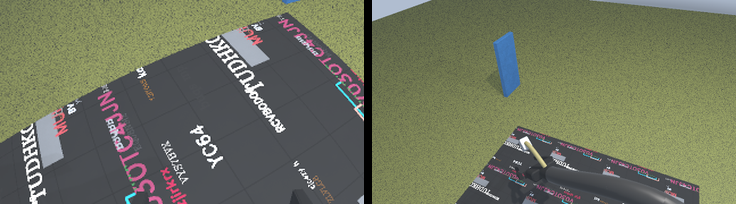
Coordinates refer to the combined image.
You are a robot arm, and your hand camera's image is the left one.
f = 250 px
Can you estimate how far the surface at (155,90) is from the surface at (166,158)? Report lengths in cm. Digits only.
7.2
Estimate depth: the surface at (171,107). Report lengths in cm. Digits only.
23.0
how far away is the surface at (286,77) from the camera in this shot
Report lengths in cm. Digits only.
23.6
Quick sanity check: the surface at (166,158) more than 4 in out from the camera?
Yes
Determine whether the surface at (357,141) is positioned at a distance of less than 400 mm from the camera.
Yes
